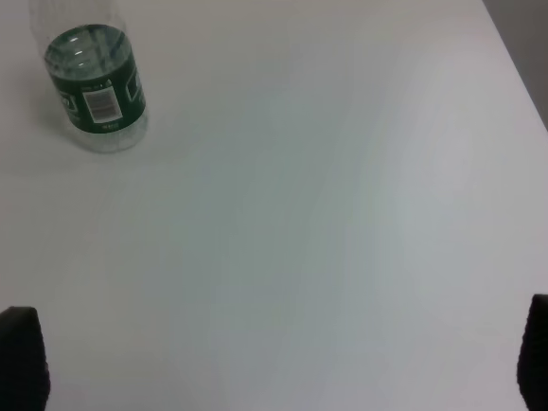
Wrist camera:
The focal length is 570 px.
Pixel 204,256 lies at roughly 384 mm from the camera.
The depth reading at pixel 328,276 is 374 mm.
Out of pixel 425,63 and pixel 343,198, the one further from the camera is pixel 425,63.
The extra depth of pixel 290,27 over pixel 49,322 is 181 mm.
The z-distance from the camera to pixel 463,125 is 457 mm.
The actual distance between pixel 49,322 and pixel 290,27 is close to 337 mm.
